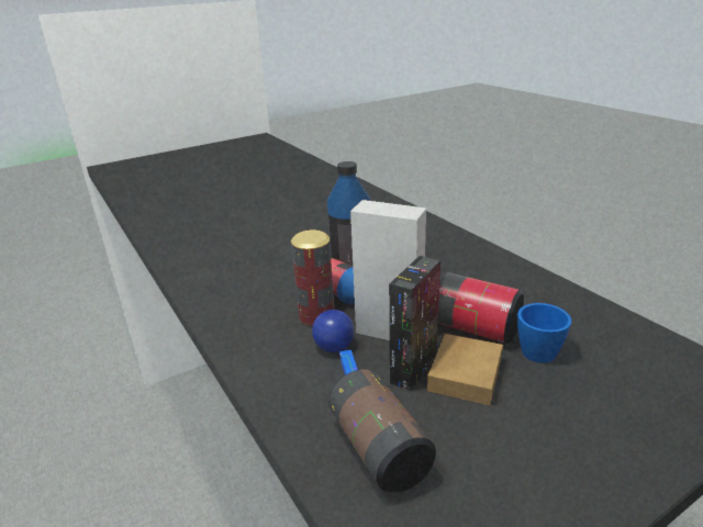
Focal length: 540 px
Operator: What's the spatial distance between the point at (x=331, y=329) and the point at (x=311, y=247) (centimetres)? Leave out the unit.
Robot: 11.3
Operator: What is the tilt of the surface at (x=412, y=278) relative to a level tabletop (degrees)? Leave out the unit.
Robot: 1
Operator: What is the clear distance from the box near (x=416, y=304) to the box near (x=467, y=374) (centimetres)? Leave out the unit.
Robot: 0.5
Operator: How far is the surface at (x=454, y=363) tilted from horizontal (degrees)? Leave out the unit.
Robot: 0
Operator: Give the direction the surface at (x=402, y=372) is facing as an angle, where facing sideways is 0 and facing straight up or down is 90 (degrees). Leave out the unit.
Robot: 0
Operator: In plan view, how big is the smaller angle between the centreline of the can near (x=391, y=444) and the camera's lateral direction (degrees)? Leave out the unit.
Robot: 64
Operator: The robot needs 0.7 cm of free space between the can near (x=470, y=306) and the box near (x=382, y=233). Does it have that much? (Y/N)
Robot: Y
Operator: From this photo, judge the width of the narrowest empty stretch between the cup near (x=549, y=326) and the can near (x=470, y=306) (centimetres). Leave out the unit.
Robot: 0.5
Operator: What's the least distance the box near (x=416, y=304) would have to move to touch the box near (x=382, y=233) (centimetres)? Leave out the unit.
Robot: 0.9
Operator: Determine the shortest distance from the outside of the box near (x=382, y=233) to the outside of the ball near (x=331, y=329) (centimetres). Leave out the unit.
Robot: 1.5
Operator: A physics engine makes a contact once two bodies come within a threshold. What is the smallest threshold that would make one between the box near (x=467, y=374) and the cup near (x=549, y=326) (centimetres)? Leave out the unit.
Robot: 2.6
